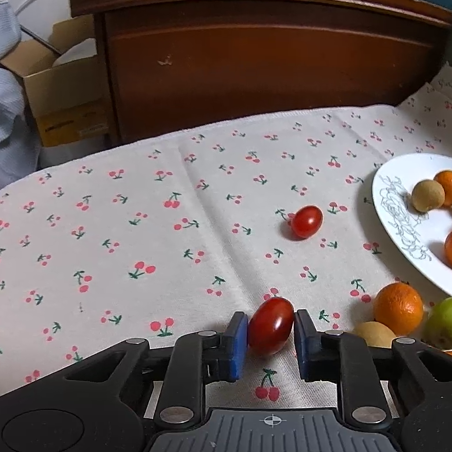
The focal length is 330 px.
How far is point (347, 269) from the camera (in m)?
0.22
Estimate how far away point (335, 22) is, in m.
0.32
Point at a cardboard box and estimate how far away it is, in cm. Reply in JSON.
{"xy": [62, 99], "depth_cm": 38.0}
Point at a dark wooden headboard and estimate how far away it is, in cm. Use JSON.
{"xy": [273, 55], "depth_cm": 33.5}
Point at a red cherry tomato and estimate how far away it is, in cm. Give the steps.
Position in the image: (271, 325)
Edge pixels: (264, 356), (276, 297)
Size in the image = √((276 − 264)² + (356 − 297)²) = 60 px
Real size ≈ 3.0 cm
Distance from the camera = focal length × real size ÷ size in the image = 330 × 3.0 ÷ 60 = 16.5 cm
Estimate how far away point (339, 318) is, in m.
0.19
